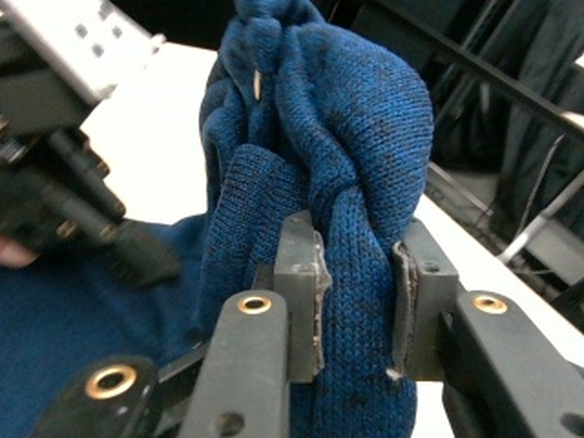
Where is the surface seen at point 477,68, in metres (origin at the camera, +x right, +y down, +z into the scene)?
(0.529, -0.431, 1.098)

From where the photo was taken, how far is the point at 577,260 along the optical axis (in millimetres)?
1481

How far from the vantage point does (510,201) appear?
197.5 cm

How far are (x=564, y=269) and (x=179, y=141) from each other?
168.6cm

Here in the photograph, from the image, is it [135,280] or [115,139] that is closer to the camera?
[135,280]

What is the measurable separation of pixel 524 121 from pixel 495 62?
1.017ft

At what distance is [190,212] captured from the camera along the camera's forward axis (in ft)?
0.986

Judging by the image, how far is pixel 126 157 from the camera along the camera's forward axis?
32.0 centimetres

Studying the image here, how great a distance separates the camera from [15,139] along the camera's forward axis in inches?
6.38

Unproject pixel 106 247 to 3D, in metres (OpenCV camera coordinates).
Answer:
(-0.092, 0.014, 0.204)

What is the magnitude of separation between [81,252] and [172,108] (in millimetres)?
230

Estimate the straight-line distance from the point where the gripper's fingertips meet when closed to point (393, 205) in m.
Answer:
0.029

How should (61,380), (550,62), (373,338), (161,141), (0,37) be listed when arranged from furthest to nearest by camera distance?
(550,62) → (161,141) → (61,380) → (0,37) → (373,338)

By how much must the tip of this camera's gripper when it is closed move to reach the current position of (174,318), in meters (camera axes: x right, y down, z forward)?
(-0.077, 0.046, 0.101)

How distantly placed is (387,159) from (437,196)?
2.474 meters

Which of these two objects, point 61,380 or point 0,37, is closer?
point 0,37

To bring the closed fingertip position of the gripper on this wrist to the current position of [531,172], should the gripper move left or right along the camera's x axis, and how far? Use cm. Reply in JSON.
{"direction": "right", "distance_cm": 114.3}

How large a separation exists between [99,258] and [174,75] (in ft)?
1.041

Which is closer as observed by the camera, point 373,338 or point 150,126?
point 373,338

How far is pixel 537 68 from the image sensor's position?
1718mm

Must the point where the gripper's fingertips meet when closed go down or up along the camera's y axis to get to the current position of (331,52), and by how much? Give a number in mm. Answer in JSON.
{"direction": "up", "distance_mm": 48}

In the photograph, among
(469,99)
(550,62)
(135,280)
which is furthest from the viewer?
(469,99)

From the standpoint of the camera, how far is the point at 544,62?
169.4 cm

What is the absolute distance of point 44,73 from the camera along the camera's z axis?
147 millimetres

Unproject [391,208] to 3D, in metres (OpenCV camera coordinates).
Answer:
(0.022, -0.002, 0.085)

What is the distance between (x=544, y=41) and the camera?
167.6 cm
